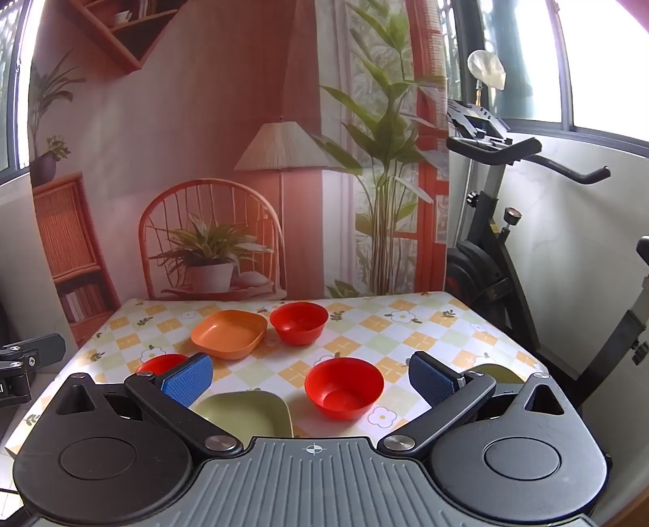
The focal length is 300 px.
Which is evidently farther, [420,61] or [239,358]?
[420,61]

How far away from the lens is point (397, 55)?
25.44 inches

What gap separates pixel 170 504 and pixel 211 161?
77.6cm

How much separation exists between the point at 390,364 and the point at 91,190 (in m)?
0.856

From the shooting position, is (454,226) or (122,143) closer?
(122,143)

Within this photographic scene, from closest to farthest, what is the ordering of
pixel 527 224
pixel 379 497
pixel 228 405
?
pixel 379 497, pixel 228 405, pixel 527 224

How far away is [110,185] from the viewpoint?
2.144 feet

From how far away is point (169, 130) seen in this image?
2.078 ft

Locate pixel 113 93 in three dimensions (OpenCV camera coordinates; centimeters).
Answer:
(-51.3, -49.3, 54.6)

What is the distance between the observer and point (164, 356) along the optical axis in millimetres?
490

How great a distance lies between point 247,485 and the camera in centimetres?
4.6

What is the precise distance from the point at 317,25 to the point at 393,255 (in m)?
0.704

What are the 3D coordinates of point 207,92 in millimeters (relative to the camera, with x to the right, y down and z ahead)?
(-257, -475, 613)

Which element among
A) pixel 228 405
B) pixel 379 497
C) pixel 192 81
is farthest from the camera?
pixel 192 81

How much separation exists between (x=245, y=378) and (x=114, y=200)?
59.6 cm

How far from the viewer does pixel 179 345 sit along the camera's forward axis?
601 mm

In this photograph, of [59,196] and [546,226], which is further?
[546,226]

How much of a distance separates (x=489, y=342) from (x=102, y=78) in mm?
1146

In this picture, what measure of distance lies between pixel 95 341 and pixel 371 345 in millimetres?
654

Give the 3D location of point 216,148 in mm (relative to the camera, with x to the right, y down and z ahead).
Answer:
(-238, -337, 683)

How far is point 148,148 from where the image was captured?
64.0cm

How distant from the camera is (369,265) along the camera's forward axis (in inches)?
35.34

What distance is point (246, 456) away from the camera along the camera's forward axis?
54 millimetres
